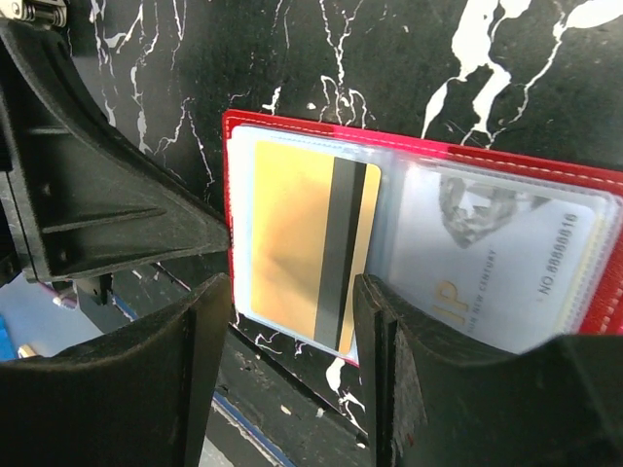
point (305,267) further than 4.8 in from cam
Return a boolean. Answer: True
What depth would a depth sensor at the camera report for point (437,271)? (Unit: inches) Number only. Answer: 5.1
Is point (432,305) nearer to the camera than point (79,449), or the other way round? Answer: point (79,449)
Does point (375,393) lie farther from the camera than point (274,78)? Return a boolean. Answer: False
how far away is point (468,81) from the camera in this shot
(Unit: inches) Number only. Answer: 4.5
